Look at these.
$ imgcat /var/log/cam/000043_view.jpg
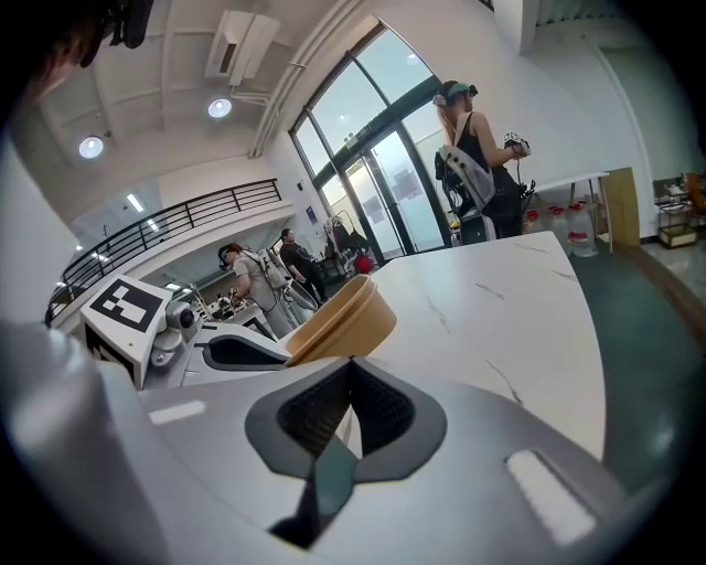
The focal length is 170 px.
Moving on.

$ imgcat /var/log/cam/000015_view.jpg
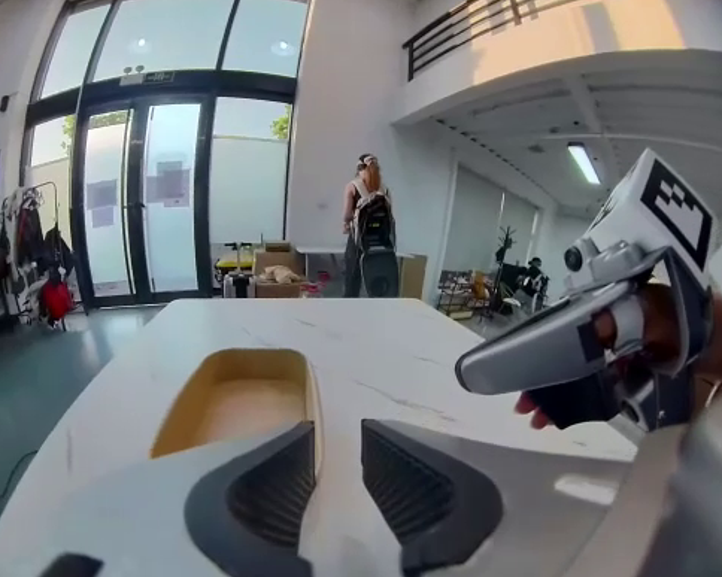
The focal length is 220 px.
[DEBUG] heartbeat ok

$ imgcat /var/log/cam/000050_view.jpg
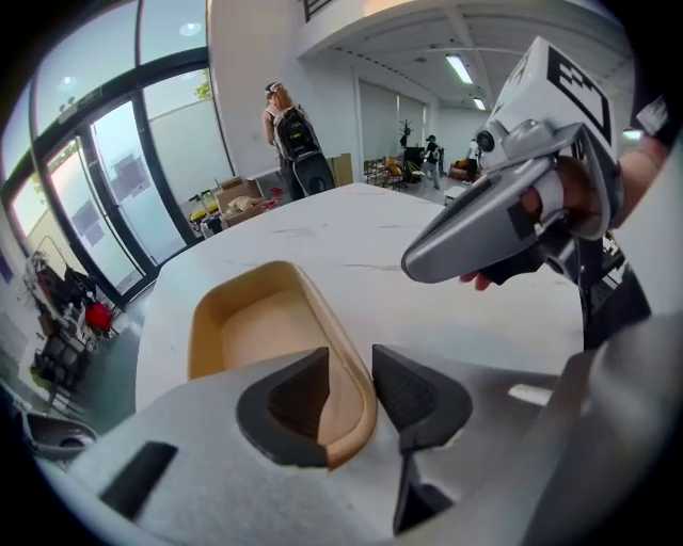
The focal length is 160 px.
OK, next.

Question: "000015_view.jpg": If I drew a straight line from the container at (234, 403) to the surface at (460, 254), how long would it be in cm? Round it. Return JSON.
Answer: {"value_cm": 408}

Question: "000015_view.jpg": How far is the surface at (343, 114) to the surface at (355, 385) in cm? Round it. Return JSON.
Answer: {"value_cm": 302}

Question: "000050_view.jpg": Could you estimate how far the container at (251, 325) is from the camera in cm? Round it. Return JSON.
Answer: {"value_cm": 16}

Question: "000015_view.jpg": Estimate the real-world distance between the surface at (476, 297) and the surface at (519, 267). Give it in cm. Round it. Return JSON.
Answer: {"value_cm": 113}

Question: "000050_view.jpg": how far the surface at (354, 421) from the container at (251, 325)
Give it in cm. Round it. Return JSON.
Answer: {"value_cm": 14}

